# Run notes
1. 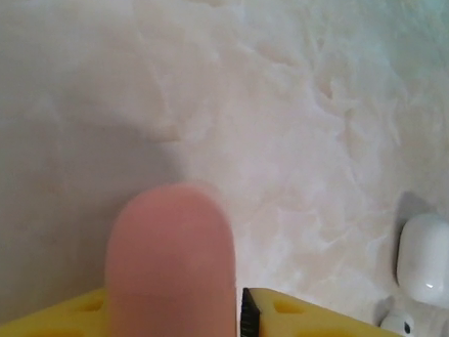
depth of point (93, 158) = 0.098 m
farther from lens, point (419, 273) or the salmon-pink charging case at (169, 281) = point (419, 273)
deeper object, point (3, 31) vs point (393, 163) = point (393, 163)
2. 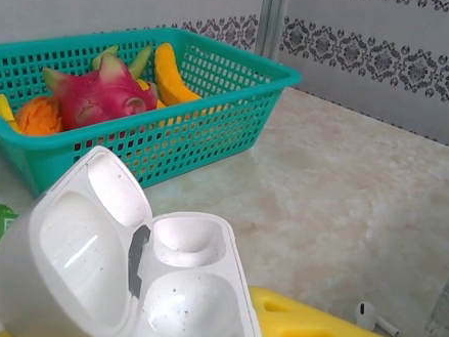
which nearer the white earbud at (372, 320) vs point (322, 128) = the white earbud at (372, 320)
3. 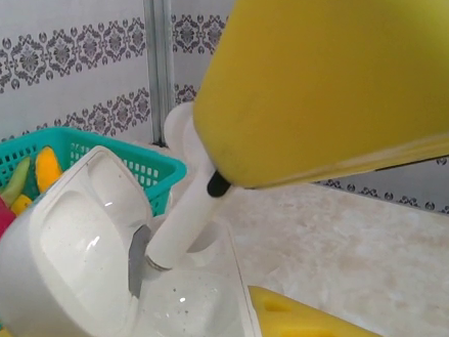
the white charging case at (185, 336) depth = 0.059 m
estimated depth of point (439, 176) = 0.635 m
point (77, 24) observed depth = 0.608 m
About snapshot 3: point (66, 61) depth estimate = 0.604 m
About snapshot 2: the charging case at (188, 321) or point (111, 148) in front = the charging case at (188, 321)
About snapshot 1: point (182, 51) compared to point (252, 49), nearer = point (182, 51)
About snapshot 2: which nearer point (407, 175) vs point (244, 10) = point (407, 175)
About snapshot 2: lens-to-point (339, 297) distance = 0.337 m
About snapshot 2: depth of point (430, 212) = 0.464 m
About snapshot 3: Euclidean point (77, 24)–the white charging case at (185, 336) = 0.644 m
